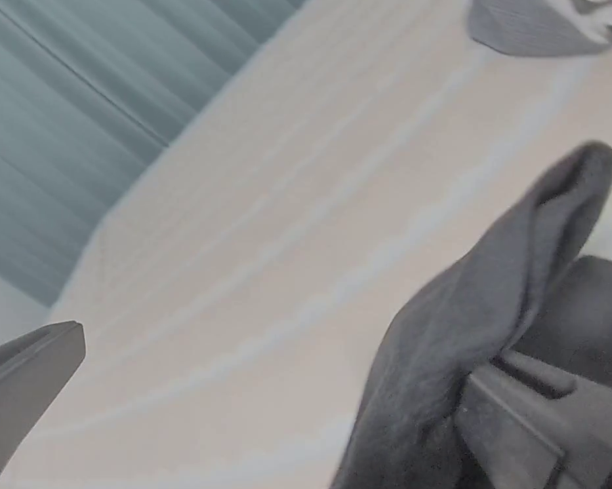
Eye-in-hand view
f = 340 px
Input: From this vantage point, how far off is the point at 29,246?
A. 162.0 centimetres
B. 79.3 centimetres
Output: A.
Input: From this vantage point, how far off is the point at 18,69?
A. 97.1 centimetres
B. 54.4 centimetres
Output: A.
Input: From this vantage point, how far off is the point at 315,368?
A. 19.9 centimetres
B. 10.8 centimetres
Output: A.
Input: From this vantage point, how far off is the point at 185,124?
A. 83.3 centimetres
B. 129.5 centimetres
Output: B.
